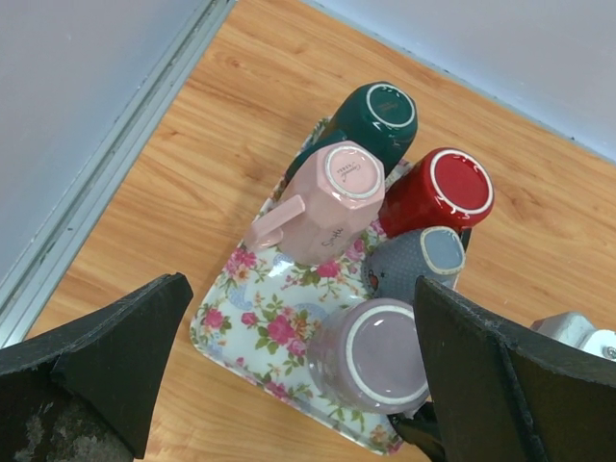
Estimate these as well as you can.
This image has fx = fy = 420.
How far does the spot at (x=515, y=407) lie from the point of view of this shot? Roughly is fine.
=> 3 in.
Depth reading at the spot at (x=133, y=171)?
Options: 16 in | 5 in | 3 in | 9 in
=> 16 in
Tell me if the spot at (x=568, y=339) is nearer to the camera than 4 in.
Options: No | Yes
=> No
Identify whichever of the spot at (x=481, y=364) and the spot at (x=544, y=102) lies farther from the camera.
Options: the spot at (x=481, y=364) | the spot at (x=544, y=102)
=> the spot at (x=544, y=102)
